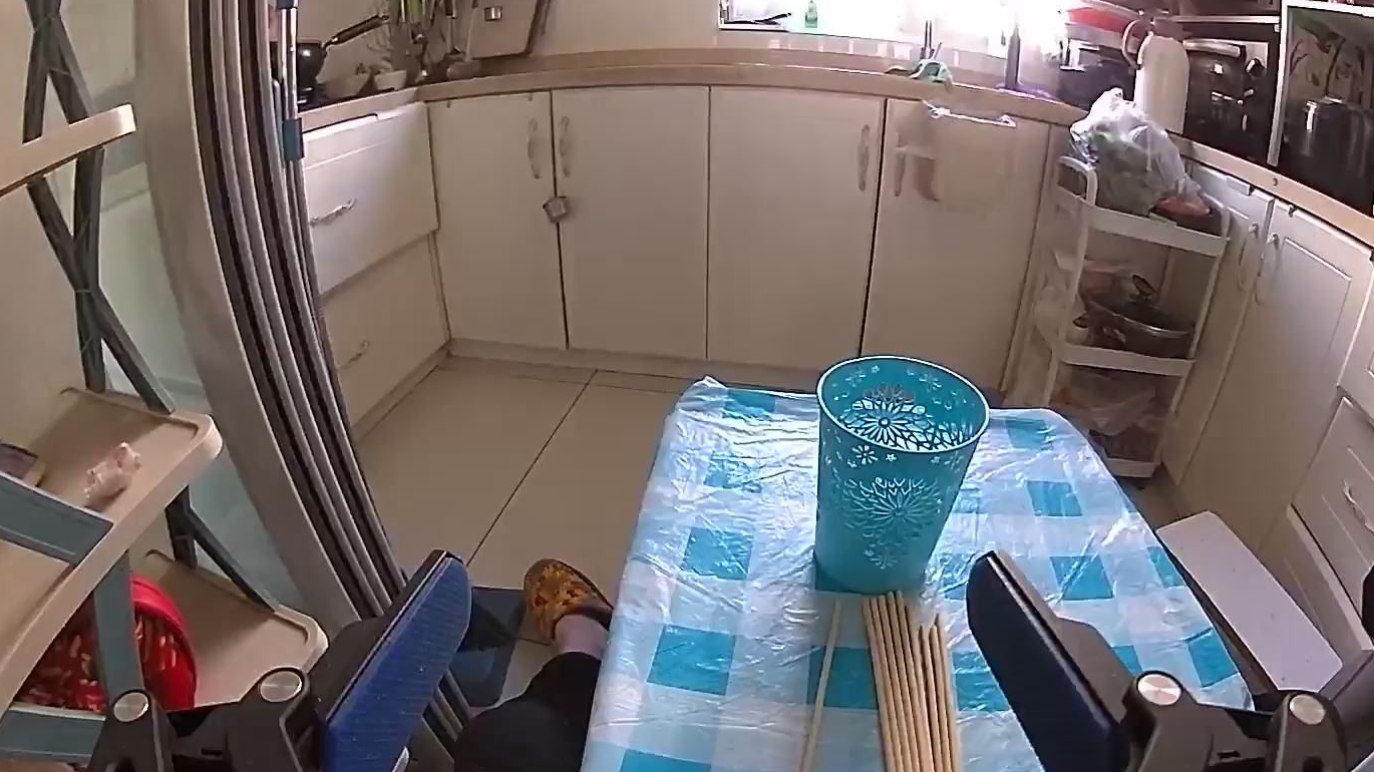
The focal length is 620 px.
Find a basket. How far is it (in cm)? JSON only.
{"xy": [900, 425], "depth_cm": 50.8}
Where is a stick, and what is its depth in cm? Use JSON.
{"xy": [810, 742], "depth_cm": 35.0}
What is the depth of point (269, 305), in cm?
32.1
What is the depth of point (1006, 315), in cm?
131.7
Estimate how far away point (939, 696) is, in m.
0.376
